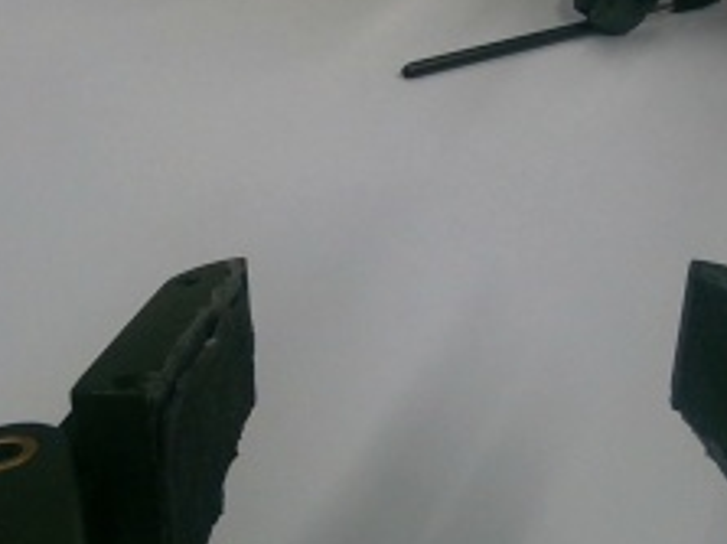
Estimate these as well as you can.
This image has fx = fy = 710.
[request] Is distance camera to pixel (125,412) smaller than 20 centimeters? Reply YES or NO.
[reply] YES
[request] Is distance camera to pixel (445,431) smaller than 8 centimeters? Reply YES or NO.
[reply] NO
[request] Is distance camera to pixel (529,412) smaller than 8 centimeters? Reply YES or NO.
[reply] NO
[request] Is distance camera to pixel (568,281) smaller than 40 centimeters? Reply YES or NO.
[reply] YES
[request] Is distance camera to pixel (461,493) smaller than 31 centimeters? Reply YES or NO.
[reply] YES
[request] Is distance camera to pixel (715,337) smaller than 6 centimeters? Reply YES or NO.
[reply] NO
